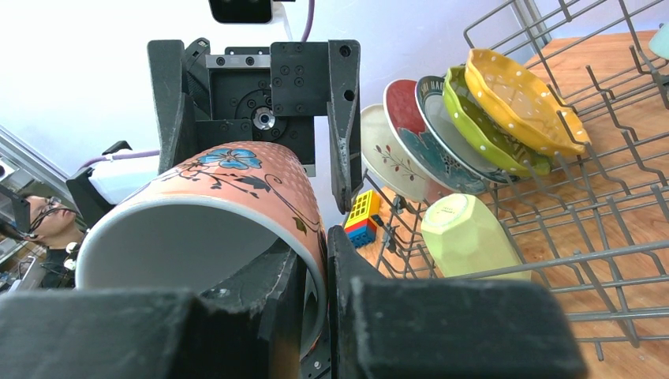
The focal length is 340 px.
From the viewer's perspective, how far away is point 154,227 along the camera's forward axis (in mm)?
120

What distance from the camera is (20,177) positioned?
695 mm

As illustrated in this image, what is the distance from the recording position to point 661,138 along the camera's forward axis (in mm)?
397

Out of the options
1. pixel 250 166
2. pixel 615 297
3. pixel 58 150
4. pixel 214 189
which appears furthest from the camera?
pixel 58 150

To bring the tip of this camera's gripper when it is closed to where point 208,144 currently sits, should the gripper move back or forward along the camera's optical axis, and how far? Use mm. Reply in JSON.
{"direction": "forward", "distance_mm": 82}

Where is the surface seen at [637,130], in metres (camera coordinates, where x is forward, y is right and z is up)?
(0.450, 0.411, 0.076)

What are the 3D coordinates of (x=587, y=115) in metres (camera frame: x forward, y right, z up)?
(0.527, 0.404, 0.113)

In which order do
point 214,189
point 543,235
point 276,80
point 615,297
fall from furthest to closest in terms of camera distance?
point 543,235 → point 615,297 → point 276,80 → point 214,189

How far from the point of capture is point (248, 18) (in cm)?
23.7

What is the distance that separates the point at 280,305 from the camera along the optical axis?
69 mm

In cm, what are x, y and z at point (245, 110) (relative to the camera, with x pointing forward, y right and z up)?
(24.4, -6.1, 5.5)

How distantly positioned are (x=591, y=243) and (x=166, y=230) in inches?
17.52

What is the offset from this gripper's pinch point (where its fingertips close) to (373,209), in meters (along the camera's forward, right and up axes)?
(0.569, 0.096, -0.029)

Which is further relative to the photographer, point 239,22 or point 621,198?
point 621,198

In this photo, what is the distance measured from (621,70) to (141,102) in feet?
2.919

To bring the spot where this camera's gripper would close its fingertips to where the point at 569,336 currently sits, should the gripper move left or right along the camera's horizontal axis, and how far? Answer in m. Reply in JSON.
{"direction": "right", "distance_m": 0.029}

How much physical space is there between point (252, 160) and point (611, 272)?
0.378 meters

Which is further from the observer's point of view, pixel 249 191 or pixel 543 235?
pixel 543 235

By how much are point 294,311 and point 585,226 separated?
1.462 feet

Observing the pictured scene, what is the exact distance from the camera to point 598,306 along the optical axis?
336mm

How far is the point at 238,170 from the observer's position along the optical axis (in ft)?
0.394

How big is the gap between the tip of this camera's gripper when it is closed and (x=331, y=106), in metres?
0.094

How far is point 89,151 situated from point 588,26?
1.079m

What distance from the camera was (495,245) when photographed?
0.327m

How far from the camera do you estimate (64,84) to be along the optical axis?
0.677 meters

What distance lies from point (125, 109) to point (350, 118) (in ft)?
2.255

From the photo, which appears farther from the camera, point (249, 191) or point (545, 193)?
point (545, 193)
